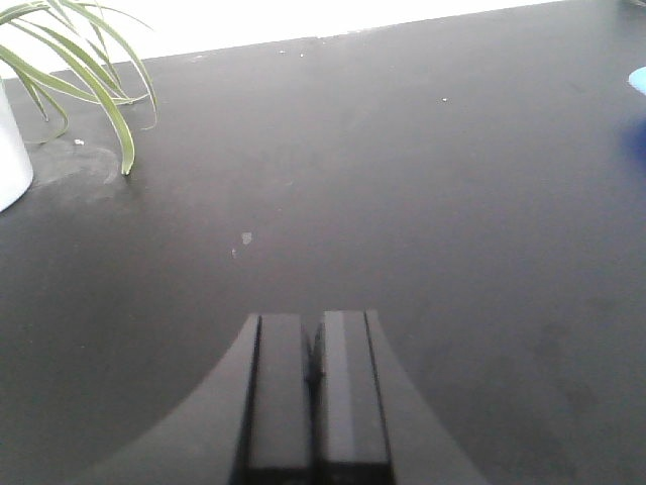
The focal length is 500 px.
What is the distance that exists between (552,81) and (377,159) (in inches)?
8.82

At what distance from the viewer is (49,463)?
0.786ft

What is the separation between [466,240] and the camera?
334 millimetres

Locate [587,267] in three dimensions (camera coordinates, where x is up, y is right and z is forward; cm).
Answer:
(-2.7, 16.4, 30.0)

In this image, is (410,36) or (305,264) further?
(410,36)

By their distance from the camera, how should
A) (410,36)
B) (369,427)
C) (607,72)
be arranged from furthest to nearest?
(410,36) → (607,72) → (369,427)

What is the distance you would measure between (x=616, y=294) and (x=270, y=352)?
9.90 inches

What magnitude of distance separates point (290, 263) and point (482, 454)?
169mm

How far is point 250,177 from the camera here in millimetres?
445

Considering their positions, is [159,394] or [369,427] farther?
[159,394]

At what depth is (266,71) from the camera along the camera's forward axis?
0.666m

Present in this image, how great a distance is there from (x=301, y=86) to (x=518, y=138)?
27.4 cm

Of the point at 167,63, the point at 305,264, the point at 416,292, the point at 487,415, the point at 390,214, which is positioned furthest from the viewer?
the point at 167,63

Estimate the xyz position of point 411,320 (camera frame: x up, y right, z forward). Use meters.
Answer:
(-0.056, 0.056, 0.284)

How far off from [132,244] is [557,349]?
29.7 cm

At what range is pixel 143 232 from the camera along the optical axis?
0.396 metres

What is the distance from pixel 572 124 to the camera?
440mm

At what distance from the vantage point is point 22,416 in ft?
0.867

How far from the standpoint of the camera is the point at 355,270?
0.327 metres

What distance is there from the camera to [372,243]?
347 millimetres

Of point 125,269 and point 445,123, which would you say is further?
point 445,123

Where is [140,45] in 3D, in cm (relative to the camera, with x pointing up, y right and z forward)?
(27.1, -26.4, 77.6)

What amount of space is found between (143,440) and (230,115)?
518 mm
